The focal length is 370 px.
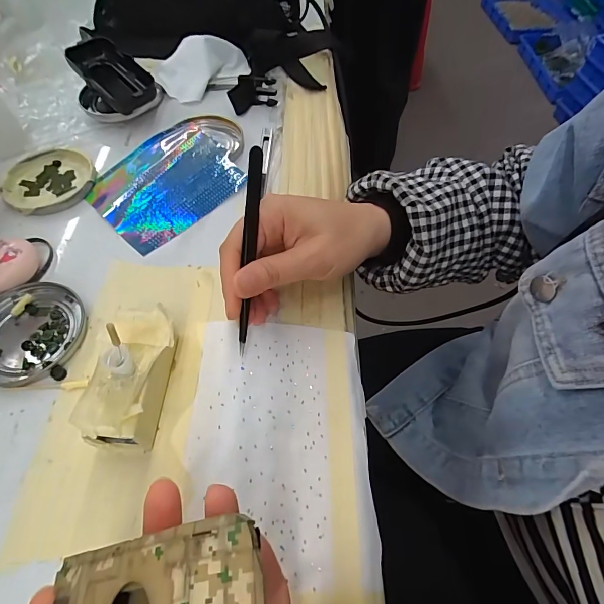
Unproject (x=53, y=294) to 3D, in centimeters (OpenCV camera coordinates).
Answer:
(-19.2, -0.6, 28.2)

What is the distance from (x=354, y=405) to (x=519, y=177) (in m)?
0.253

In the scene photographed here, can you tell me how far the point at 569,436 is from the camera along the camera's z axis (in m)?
0.213

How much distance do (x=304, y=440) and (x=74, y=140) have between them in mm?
374

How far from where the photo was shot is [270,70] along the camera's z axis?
17.55 inches

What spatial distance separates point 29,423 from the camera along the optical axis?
0.235 m

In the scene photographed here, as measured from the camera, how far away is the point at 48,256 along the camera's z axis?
30.3cm

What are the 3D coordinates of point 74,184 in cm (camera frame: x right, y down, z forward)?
(-21.8, -11.3, 34.9)

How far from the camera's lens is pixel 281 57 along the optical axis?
1.410 ft

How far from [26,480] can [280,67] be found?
0.468 meters

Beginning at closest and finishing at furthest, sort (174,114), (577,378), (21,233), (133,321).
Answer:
(577,378) → (133,321) → (21,233) → (174,114)

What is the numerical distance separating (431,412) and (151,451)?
294 millimetres

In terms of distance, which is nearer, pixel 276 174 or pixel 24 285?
pixel 24 285

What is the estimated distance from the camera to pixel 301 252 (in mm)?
237

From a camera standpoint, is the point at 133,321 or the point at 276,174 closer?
the point at 133,321

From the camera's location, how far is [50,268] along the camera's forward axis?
29.5 centimetres

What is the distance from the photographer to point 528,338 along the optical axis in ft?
0.813

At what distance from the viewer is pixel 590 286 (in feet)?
0.656

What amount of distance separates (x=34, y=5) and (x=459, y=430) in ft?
2.527

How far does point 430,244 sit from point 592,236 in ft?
0.303

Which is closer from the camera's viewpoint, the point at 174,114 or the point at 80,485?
the point at 80,485

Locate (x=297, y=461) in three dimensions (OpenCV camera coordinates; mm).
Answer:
(-3, 96, 225)

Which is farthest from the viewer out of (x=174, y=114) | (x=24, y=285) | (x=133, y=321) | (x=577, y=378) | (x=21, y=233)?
(x=174, y=114)
